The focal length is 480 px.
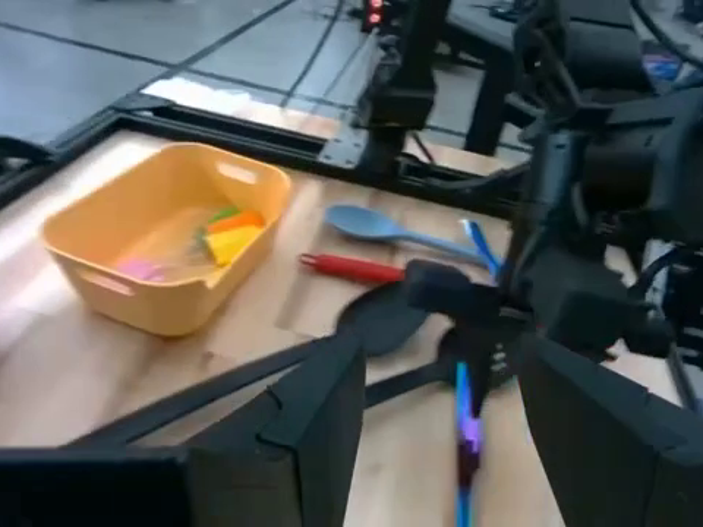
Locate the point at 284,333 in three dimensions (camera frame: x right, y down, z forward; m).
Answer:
(-0.061, 0.065, 0.449)

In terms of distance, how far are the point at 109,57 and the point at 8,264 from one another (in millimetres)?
2843

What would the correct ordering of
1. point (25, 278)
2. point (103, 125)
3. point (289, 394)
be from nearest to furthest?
point (289, 394), point (25, 278), point (103, 125)

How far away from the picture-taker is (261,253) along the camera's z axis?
1.647 ft

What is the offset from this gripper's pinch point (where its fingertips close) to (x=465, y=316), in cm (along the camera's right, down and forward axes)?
(5.1, 1.4, 18.9)

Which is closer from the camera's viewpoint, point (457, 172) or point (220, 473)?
point (220, 473)

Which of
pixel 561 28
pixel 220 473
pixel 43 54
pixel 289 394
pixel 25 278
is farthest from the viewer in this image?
pixel 43 54

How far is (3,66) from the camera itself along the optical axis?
257.2 centimetres

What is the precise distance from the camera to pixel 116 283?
390mm

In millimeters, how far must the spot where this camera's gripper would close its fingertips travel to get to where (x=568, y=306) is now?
169

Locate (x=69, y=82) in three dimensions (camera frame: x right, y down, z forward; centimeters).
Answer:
(-142.1, -91.8, 255.1)

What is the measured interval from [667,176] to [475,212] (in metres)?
0.430

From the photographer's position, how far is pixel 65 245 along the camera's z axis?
43.2 cm

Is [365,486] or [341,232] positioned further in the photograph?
[341,232]

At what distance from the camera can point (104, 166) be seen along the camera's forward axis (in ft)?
2.028

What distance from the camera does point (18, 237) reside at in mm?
503

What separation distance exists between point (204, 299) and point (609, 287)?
1.020ft

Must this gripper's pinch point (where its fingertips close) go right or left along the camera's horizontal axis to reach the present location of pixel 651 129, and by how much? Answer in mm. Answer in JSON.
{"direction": "right", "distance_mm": 140}

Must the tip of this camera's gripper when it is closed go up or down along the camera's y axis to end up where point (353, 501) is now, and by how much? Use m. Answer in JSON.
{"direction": "down", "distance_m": 0.150}

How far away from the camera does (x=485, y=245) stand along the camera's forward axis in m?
0.577

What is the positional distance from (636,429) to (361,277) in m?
0.452

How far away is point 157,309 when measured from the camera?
0.399m

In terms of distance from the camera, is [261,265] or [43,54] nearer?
[261,265]

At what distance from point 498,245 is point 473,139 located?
0.433m

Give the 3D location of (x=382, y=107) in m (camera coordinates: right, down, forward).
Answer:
(0.039, -0.186, 0.565)

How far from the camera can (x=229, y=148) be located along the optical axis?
67.9cm

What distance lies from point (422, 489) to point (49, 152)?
55.6 centimetres
